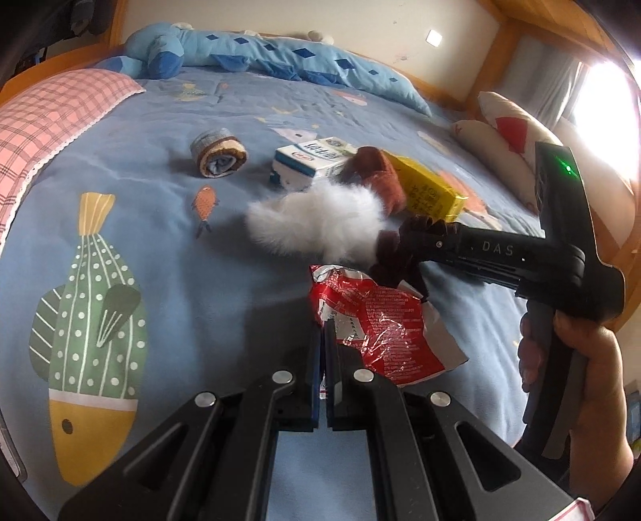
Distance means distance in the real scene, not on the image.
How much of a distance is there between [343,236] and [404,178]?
0.151m

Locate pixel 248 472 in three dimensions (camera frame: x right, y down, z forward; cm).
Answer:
(-1.6, 4.6, 3.9)

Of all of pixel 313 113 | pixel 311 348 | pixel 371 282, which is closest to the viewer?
pixel 311 348

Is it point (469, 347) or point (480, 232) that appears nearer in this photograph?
point (480, 232)

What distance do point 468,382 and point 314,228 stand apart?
167 mm

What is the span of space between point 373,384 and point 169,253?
15.7cm

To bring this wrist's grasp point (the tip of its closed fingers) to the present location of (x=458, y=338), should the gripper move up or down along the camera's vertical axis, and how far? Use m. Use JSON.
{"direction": "down", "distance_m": 0.025}

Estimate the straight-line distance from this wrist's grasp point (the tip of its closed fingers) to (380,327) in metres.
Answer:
0.039

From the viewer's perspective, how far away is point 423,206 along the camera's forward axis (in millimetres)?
251

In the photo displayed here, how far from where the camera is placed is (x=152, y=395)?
0.095 metres

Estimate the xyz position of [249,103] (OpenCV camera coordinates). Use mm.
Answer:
(-157, -359, 435)

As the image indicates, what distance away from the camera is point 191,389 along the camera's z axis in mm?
106

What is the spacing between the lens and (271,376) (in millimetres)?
76

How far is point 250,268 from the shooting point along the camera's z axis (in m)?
0.166

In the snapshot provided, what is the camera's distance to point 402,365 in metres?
0.135

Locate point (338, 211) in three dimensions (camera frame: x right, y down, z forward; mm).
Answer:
(11, -37, 162)

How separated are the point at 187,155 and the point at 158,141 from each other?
0.236ft

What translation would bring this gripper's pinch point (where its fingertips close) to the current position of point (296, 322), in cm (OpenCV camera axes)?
(-1.5, -0.1, 2.0)

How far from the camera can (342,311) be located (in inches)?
5.47

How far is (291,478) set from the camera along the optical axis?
91 millimetres

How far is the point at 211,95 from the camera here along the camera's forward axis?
443 mm

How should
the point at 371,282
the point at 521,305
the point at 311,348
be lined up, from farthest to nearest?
the point at 521,305 → the point at 371,282 → the point at 311,348

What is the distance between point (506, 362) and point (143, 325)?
0.305m

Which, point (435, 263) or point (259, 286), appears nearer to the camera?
point (259, 286)

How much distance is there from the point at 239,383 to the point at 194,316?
0.049m

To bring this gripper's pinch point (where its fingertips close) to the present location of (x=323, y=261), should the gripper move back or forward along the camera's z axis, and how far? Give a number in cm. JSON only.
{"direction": "forward", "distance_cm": 3.8}

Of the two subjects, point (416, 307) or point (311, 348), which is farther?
point (416, 307)
